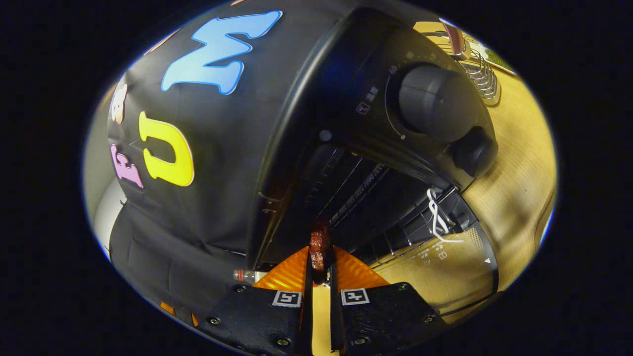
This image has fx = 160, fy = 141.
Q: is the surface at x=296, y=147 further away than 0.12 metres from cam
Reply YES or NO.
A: NO
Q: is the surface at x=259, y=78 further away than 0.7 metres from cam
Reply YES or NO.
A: NO
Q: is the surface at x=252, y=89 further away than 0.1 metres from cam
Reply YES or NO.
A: YES
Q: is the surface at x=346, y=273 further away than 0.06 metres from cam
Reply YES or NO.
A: YES
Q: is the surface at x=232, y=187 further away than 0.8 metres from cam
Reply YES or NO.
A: NO
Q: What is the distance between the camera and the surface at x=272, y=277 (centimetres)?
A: 8.5
